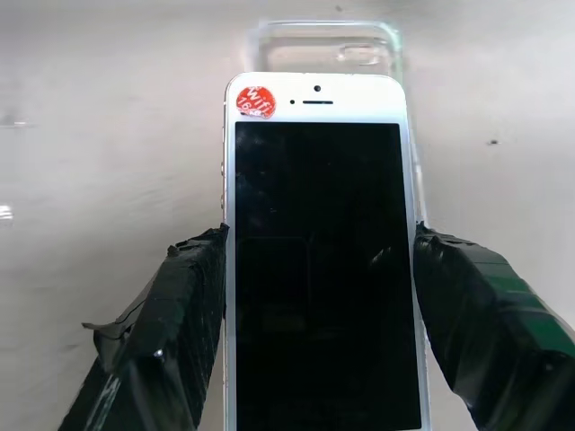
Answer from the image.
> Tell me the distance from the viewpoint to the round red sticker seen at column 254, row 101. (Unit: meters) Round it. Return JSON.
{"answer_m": 0.11}
